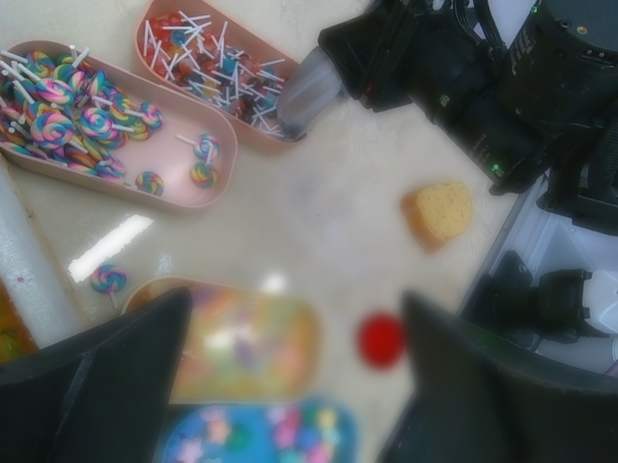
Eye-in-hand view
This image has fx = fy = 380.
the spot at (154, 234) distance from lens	351 mm
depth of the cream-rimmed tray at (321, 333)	381 mm
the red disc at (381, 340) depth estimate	461 mm
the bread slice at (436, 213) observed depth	515 mm
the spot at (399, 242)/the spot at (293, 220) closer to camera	the spot at (293, 220)
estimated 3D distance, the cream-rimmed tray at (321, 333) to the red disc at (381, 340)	114 mm
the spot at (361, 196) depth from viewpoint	483 mm
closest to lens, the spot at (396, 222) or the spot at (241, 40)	the spot at (241, 40)
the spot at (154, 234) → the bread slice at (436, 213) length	358 mm
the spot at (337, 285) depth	445 mm
